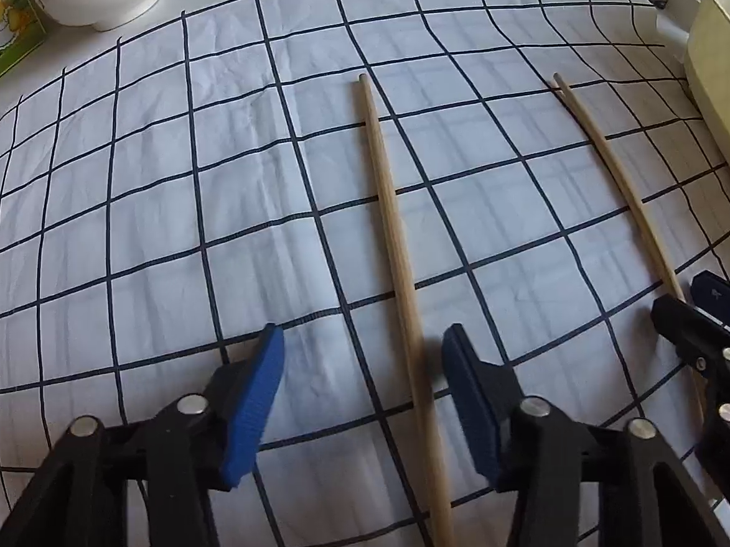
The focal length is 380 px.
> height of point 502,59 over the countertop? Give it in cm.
0.0
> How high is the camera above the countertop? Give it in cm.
12.8
